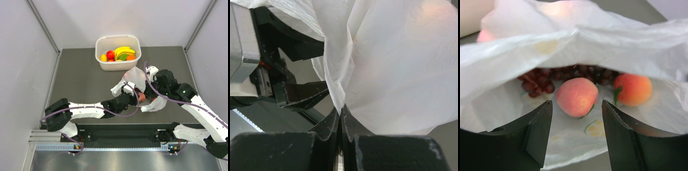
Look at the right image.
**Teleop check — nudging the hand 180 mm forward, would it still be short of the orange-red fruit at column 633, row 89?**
No.

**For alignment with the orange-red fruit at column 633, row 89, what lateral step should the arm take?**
Right by 0.110 m.

